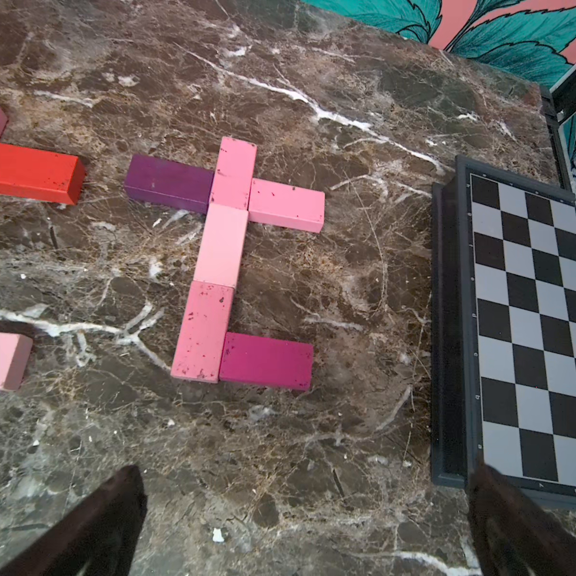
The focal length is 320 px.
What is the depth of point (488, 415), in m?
0.215
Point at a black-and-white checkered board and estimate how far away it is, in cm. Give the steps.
Location: (549, 440)
Endpoints: (511, 186), (556, 492)
Apparent span = sqrt((556 - 511)**2 + (492 - 186)**2) = 309 px
Actual span ~ 22.6 cm
Depth = focal length * actual span / apparent span = 320 * 22.6 / 309 = 23.4 cm
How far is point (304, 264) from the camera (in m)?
0.261
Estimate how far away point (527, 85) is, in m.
0.411
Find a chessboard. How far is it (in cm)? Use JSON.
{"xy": [527, 406], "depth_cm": 22.4}
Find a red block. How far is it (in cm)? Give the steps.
Location: (12, 171)
Endpoints: (20, 196), (29, 148)
Apparent span = sqrt((29 - 20)**2 + (196 - 148)**2) = 49 px
Actual span ~ 3.2 cm
Depth = focal length * actual span / apparent span = 320 * 3.2 / 49 = 20.9 cm
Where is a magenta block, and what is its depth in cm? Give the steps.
Location: (258, 361)
Endpoints: (222, 356), (311, 367)
Apparent span = sqrt((311 - 222)**2 + (367 - 356)**2) = 90 px
Actual span ~ 6.0 cm
Depth = focal length * actual span / apparent span = 320 * 6.0 / 90 = 21.3 cm
